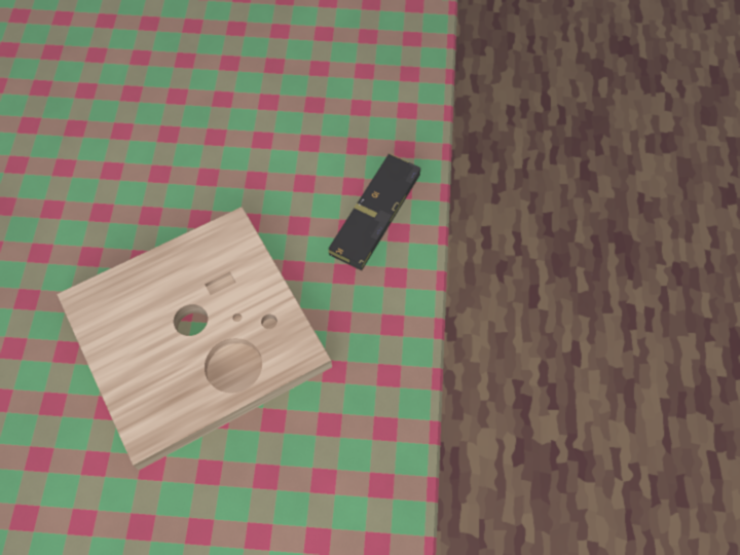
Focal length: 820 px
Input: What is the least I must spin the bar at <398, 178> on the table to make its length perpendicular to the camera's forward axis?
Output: 62°
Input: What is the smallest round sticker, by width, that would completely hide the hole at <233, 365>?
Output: 1.5 inches
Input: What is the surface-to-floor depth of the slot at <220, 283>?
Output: 0.2 inches
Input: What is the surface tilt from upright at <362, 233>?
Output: 90°
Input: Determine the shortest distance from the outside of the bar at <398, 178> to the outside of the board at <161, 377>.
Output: 1.5 inches
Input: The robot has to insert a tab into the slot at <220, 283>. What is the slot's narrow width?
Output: 0.4 inches
